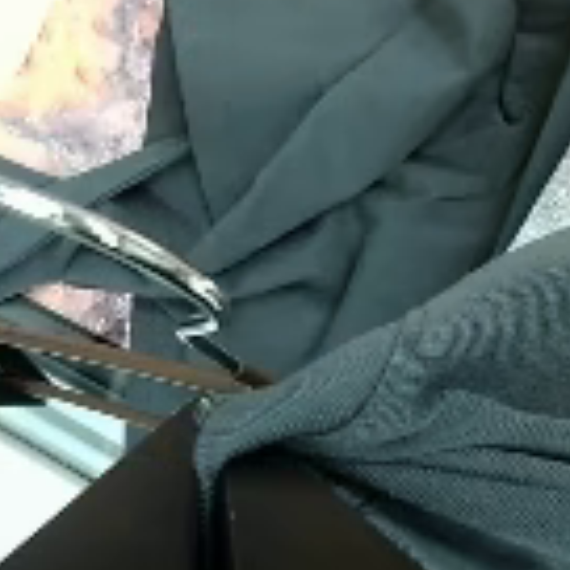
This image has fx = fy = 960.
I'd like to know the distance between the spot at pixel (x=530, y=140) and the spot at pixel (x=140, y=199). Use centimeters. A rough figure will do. 19
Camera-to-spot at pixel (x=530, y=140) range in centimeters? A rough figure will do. 44
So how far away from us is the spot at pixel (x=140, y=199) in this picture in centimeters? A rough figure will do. 48
